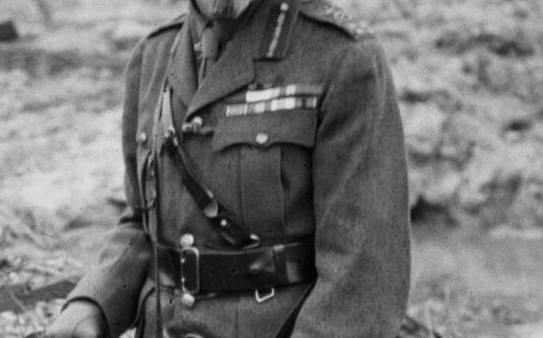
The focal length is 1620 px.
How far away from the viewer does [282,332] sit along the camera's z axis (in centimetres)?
321

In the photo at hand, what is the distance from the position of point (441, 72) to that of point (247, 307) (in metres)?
10.2

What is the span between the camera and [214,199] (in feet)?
10.6

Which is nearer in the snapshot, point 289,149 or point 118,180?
point 289,149

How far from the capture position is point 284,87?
3205 millimetres

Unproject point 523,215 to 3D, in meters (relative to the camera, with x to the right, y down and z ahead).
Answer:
(1.75, 0.32, 11.38)

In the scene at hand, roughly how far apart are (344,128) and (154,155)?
0.46 meters

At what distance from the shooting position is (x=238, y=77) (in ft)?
10.7

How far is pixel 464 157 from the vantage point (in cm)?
1172

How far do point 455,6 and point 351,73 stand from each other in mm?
12687

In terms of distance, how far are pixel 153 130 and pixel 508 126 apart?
30.4ft

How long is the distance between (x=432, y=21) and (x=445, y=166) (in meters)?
3.61

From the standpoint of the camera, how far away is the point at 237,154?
322cm

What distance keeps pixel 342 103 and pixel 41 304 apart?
393 centimetres

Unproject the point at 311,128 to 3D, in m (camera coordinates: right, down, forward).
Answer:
(0.08, -0.08, 3.18)

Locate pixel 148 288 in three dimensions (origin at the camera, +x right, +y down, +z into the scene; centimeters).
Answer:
(-27, 26, 350)

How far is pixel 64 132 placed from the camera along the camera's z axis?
11758mm

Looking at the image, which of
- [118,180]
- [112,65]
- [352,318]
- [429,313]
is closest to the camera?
[352,318]

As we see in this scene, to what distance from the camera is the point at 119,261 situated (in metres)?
3.51

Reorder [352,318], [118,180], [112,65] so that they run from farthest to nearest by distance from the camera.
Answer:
[112,65], [118,180], [352,318]

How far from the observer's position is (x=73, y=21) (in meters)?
16.4

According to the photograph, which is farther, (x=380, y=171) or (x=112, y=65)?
(x=112, y=65)

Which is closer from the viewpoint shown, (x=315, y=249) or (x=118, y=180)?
(x=315, y=249)
